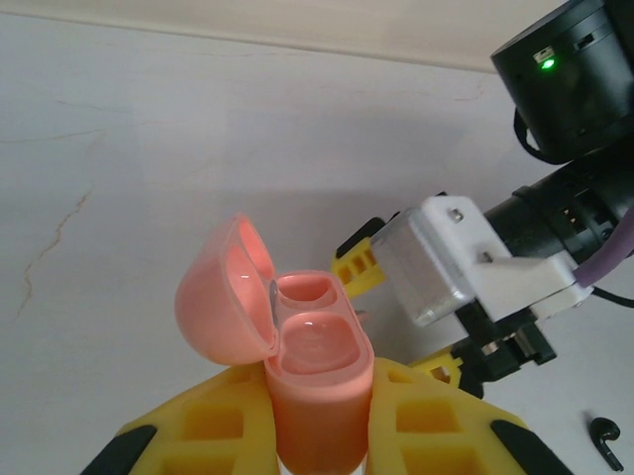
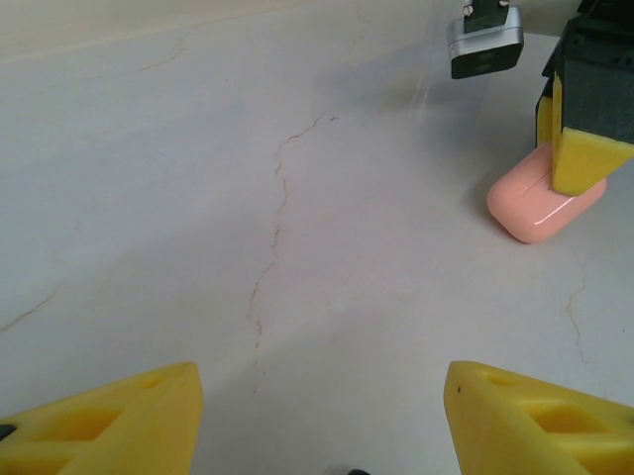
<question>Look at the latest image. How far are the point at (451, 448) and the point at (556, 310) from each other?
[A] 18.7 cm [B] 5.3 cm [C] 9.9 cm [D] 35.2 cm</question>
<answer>C</answer>
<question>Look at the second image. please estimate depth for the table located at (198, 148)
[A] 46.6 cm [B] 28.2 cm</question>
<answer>B</answer>
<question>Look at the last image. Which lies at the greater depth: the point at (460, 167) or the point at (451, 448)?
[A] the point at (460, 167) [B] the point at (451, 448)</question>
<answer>A</answer>
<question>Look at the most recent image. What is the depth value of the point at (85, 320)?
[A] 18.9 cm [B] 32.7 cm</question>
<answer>A</answer>
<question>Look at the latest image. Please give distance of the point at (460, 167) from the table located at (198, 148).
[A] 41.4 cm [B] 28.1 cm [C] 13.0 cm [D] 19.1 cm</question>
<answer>D</answer>
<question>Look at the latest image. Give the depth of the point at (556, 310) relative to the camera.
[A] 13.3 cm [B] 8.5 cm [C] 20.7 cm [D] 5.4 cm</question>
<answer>C</answer>
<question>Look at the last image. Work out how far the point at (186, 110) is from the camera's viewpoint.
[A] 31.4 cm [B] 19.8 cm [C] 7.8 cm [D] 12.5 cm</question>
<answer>A</answer>
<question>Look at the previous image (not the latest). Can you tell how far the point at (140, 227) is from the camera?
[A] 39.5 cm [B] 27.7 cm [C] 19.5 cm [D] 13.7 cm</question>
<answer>B</answer>
